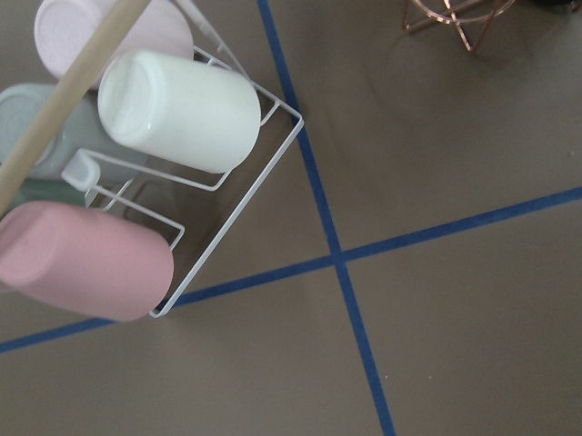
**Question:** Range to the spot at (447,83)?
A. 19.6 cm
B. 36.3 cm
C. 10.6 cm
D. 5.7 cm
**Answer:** B

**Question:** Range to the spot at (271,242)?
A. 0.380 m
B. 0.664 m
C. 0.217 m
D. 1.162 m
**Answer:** A

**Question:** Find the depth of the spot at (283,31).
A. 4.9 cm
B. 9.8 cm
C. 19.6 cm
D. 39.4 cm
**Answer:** D

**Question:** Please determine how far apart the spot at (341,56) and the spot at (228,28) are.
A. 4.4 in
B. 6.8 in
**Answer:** A

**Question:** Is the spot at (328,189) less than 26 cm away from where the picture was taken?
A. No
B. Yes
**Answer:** A

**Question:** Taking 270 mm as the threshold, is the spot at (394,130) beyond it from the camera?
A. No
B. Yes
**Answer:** B

